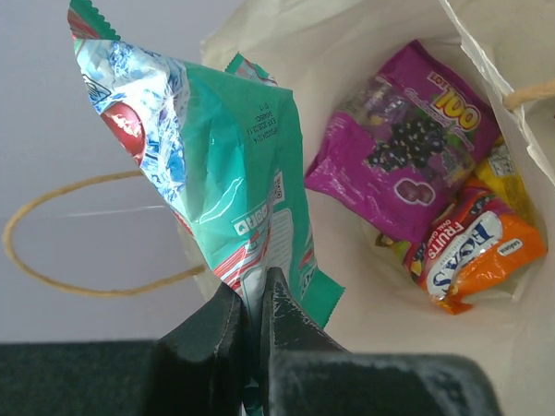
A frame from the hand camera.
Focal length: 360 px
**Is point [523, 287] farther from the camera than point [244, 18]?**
Yep

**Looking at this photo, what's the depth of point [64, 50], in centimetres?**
Roughly 36 cm

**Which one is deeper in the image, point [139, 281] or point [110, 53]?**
Point [139, 281]

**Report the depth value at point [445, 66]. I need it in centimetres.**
Roughly 36 cm

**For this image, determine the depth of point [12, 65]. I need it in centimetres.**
Roughly 34 cm

